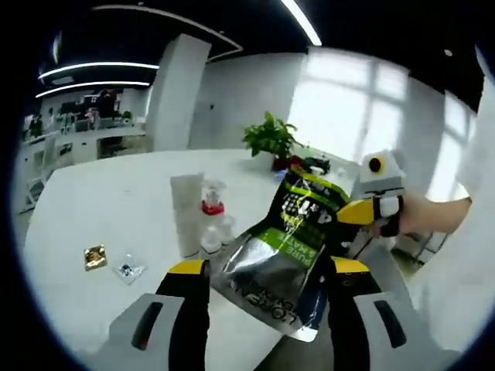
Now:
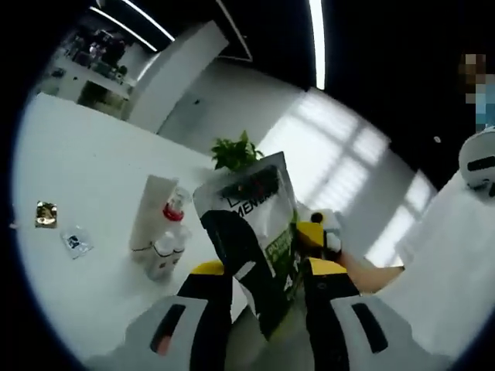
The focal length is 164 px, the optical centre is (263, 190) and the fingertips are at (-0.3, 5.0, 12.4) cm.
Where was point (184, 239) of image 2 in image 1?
[230, 227]
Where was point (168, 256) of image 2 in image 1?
[218, 251]
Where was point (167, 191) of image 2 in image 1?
[196, 187]
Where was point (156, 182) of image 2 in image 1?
[180, 181]
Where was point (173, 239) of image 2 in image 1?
[217, 232]
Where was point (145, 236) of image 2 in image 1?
[191, 240]
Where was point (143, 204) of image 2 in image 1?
[177, 209]
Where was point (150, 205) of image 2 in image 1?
[182, 207]
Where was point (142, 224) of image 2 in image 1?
[183, 228]
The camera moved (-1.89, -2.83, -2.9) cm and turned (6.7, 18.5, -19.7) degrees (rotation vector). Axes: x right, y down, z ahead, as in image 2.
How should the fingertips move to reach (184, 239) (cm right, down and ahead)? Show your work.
Match in image 1: (230, 227)
Lens distortion: too large to triangulate
Depth: about 24.7 cm
Right of the camera: about -13.5 cm
Down from the camera: about 8.2 cm
Offset = (right, down, depth) - fingertips = (-13.5, 8.2, 24.7) - (-0.3, 5.0, 12.4) = (-13.2, 3.2, 12.3) cm
Between the fingers? no
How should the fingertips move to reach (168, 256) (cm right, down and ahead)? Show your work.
Match in image 1: (218, 251)
Lens distortion: too large to triangulate
Depth: about 22.3 cm
Right of the camera: about -15.7 cm
Down from the camera: about 10.8 cm
Offset = (right, down, depth) - fingertips = (-15.7, 10.8, 22.3) - (-0.3, 5.0, 12.4) = (-15.4, 5.8, 9.9) cm
Between the fingers? no
